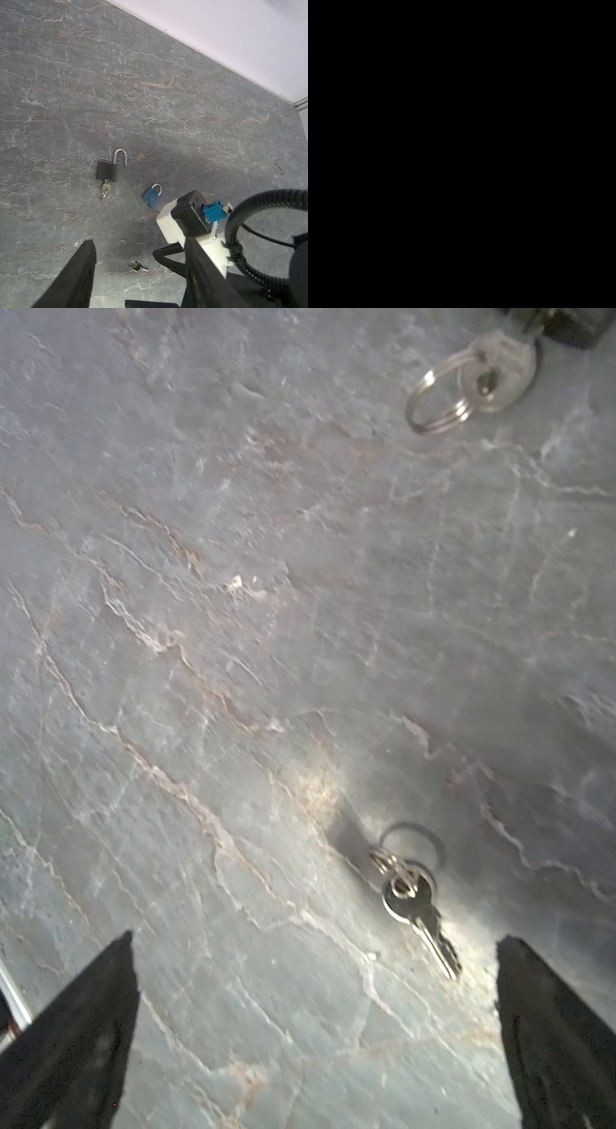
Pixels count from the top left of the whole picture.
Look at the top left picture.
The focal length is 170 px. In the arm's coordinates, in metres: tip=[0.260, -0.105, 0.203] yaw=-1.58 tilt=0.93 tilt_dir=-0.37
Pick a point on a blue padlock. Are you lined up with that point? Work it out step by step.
Blue padlock: at (150, 196)
Where the gripper would land if it went straight down: (79, 237)
Error right in the picture ≈ 0.114 m
Error up in the picture ≈ 0.058 m
Picture right, in the arm's axes = (cos(yaw), sin(yaw)) = (cos(-1.58), sin(-1.58)) = (-0.009, -1.000)
Picture up, in the arm's axes = (-sin(yaw), cos(yaw)) = (1.000, -0.009)
Move = error right * picture right + error up * picture up = 0.114 * (-0.009, -1.000) + 0.058 * (1.000, -0.009) = (0.057, -0.115) m
Target = tip + move = (0.260, -0.105) + (0.057, -0.115) = (0.317, -0.220) m
Length of the move = sqrt(0.057^2 + (-0.115)^2) = 0.128 m
Lined up (within 0.02 m)? 0.128 >= 0.02, so no
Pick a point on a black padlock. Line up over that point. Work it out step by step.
Black padlock: at (108, 171)
Where the gripper would land if it went straight down: (79, 237)
Error right in the picture ≈ 0.034 m
Error up in the picture ≈ 0.094 m
Picture right, in the arm's axes = (cos(yaw), sin(yaw)) = (cos(-1.58), sin(-1.58)) = (-0.009, -1.000)
Picture up, in the arm's axes = (-sin(yaw), cos(yaw)) = (1.000, -0.009)
Move = error right * picture right + error up * picture up = 0.034 * (-0.009, -1.000) + 0.094 * (1.000, -0.009) = (0.094, -0.035) m
Target = tip + move = (0.260, -0.105) + (0.094, -0.035) = (0.354, -0.140) m
Length of the move = sqrt(0.094^2 + (-0.035)^2) = 0.100 m
Lined up before the move (within 0.02 m)? 0.100 >= 0.02, so no
